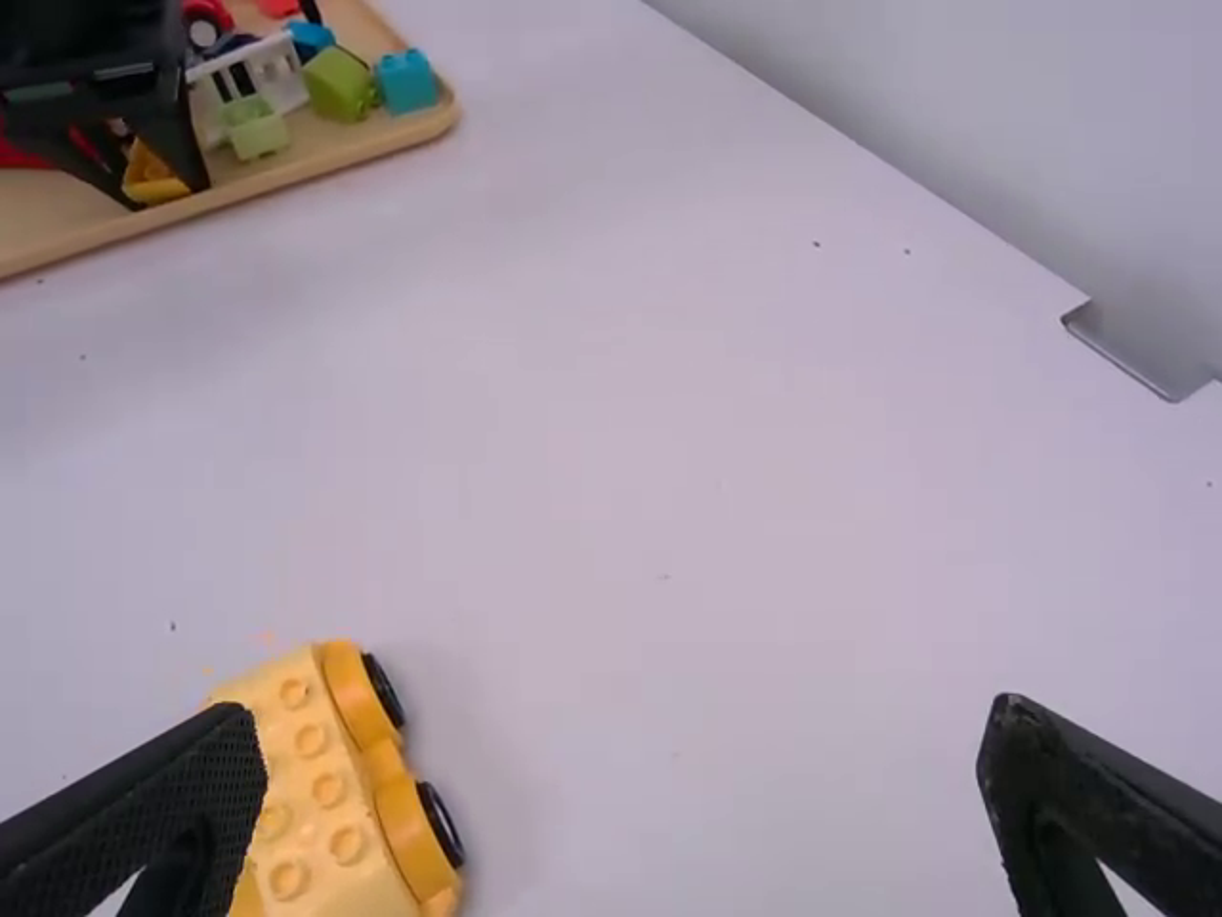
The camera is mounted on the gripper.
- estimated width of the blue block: 0.036 metres
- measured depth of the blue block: 0.469 metres
